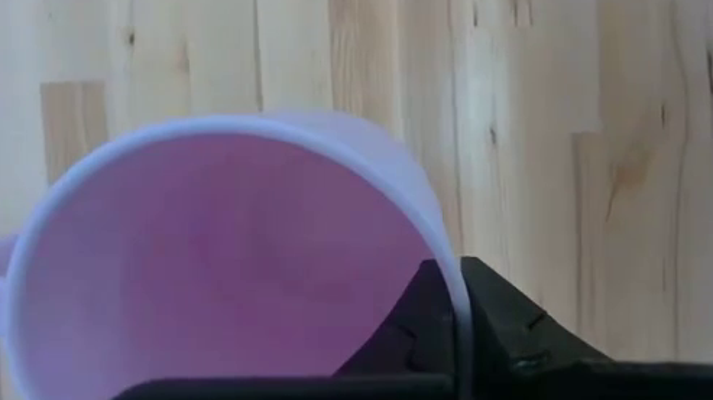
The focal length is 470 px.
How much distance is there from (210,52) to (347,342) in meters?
0.225

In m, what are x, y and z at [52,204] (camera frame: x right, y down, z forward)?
(-0.055, 0.001, 0.090)

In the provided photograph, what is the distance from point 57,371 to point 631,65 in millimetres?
341

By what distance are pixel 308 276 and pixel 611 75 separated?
25.9 cm

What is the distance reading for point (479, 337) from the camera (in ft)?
0.245

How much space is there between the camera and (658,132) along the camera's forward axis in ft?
0.990

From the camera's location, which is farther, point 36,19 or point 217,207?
point 36,19

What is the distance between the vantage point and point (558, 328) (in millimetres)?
69

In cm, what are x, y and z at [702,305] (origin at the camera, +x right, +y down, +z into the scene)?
(24.4, 7.5, 30.9)

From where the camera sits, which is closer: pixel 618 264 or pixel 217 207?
pixel 217 207

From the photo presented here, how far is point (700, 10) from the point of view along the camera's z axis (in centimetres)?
29.7

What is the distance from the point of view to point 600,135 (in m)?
0.302

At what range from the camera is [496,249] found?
30.8cm

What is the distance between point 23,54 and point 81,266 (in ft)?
0.855

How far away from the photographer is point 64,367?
4.09 inches

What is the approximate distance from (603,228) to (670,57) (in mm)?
126

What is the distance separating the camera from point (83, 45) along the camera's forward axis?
0.301 metres

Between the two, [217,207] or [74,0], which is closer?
[217,207]

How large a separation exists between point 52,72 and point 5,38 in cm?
3.3

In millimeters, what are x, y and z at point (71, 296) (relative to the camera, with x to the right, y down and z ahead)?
(-62, 21, 107)

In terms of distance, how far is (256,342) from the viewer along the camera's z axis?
0.142 metres
